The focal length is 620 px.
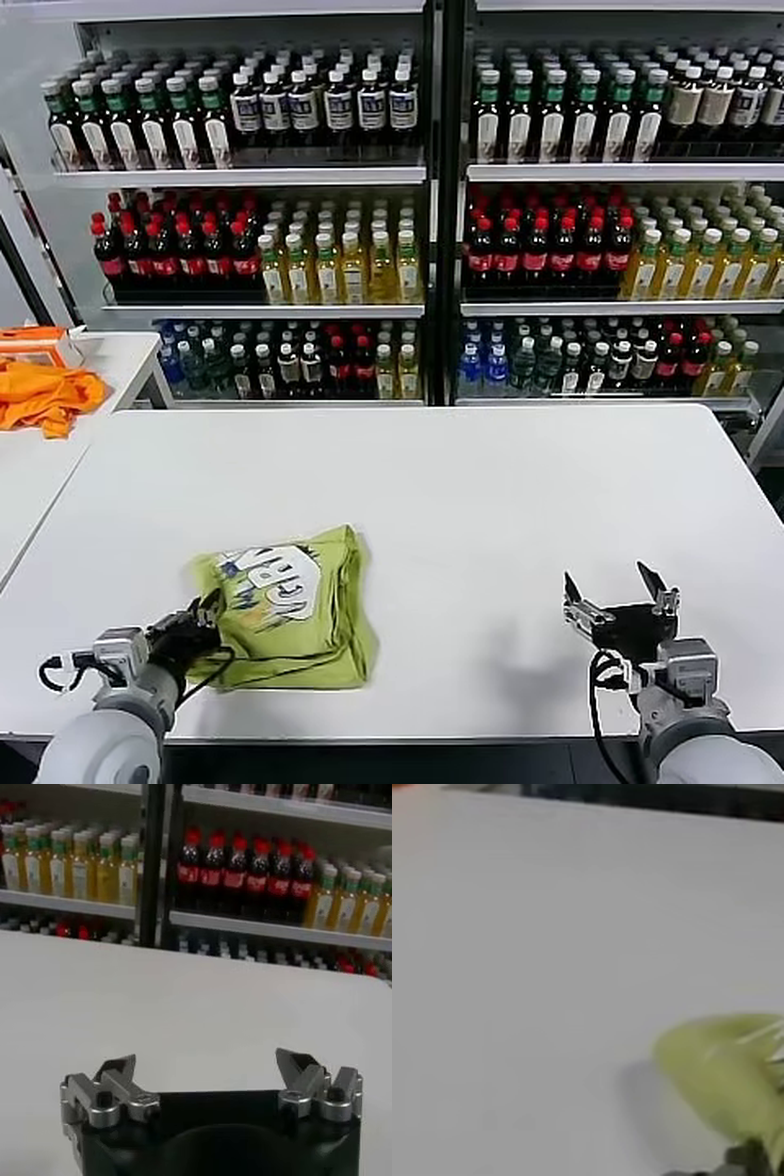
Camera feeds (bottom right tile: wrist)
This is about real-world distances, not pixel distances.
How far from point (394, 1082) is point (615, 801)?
1.04m

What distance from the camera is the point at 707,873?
0.45m

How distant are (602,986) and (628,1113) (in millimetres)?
96

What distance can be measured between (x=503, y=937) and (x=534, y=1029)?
0.09 meters

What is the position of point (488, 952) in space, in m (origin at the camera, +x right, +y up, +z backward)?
(-0.052, 0.015, -0.367)

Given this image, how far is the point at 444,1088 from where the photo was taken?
0.896 ft

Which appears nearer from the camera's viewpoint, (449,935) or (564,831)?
(449,935)

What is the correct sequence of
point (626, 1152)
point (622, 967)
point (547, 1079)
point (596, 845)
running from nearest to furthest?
1. point (626, 1152)
2. point (547, 1079)
3. point (622, 967)
4. point (596, 845)

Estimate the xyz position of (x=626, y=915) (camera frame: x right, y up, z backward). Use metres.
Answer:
(0.026, 0.041, -0.402)

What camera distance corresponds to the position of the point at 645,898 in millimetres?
422

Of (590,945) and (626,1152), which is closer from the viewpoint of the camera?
(626,1152)

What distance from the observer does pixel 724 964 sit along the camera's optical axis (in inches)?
13.70

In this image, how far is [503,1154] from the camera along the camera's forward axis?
0.24 m

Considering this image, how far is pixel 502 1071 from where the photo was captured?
0.920 feet

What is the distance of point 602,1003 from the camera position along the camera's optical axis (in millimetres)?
321

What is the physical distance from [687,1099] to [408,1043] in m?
0.13

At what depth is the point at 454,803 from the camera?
0.59 m

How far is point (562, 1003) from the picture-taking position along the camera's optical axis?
323 mm

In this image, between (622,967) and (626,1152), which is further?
(622,967)

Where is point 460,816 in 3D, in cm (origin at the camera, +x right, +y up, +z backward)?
(-10.1, 13.5, -55.9)

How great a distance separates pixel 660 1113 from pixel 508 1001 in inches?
4.28

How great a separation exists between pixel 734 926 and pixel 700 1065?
0.16 metres

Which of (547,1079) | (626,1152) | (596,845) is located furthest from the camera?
(596,845)
